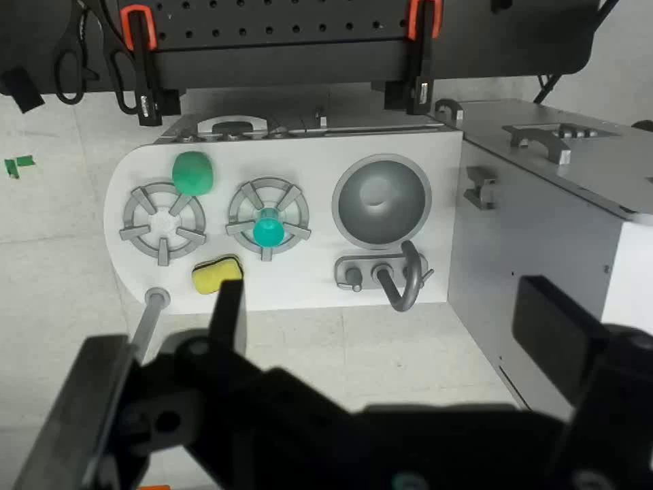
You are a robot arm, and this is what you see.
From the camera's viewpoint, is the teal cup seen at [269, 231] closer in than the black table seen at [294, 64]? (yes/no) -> no
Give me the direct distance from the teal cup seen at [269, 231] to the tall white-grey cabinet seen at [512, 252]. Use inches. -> 13.8
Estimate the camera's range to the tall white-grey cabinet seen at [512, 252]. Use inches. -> 26.3
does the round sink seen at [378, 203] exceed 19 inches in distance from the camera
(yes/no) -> yes
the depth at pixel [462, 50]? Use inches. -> 22.8
